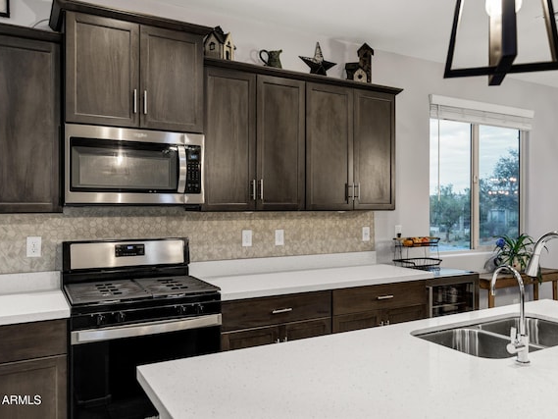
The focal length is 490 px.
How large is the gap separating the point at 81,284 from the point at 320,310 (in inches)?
55.5

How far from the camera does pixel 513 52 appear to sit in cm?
121

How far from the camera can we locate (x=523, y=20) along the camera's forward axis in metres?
3.47

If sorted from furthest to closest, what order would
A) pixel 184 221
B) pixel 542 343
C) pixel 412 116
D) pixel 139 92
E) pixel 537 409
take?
1. pixel 412 116
2. pixel 184 221
3. pixel 139 92
4. pixel 542 343
5. pixel 537 409

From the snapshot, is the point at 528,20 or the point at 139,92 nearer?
the point at 139,92

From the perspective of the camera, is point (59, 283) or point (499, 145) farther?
point (499, 145)

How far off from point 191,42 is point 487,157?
3.37 metres

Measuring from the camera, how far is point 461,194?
15.6ft

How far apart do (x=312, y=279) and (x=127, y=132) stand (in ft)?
4.79

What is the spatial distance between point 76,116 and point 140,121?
339 mm

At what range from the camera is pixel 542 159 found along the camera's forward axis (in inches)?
207

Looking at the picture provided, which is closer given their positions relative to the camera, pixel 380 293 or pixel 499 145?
pixel 380 293

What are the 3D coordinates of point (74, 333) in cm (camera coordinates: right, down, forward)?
(-94, 57, 226)

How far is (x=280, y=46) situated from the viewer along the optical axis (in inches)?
143

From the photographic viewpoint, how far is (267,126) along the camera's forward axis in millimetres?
3228

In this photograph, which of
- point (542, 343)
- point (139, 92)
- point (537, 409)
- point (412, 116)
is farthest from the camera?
point (412, 116)

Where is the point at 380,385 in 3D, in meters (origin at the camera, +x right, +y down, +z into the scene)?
(0.28, 0.49, 1.36)

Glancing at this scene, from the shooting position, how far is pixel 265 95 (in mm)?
3218

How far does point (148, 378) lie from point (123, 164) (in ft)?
5.14

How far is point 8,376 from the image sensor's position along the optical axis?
2.15m

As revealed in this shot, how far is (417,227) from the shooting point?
14.2ft

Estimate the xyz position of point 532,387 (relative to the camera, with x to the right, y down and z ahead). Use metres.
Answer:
(0.70, 0.49, 1.33)

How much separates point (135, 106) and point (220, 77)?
0.60 meters
